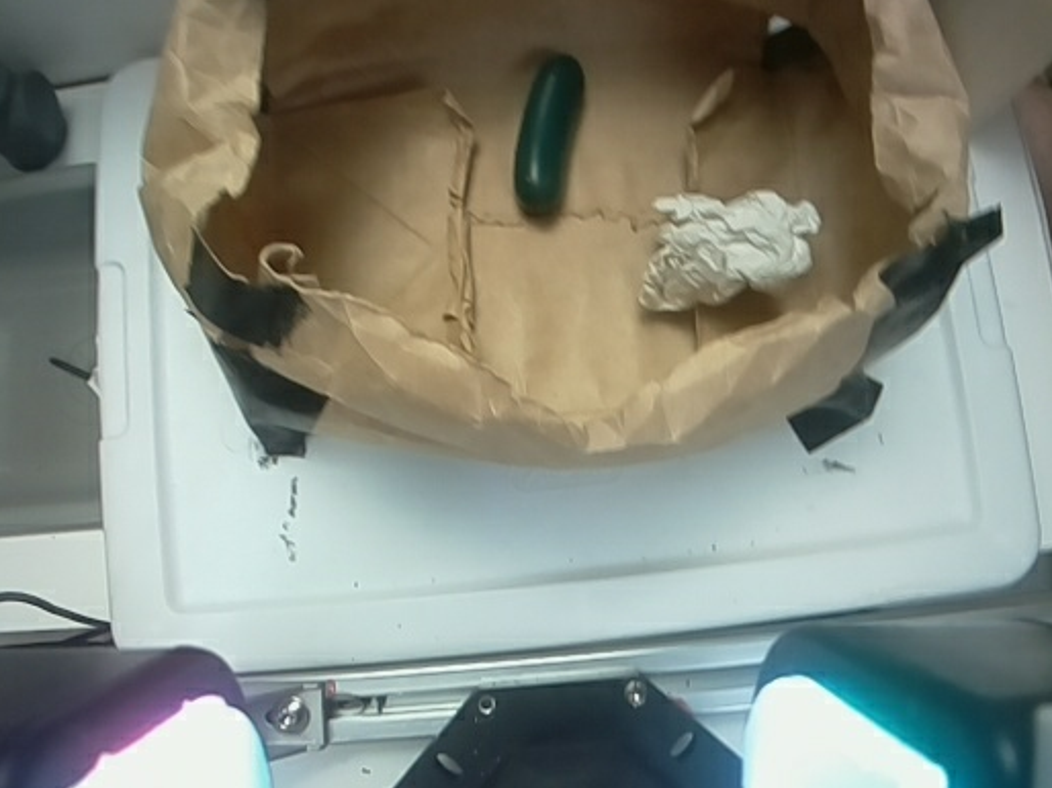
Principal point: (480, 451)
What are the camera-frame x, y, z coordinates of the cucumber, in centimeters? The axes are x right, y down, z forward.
3.0, -13.6, 28.5
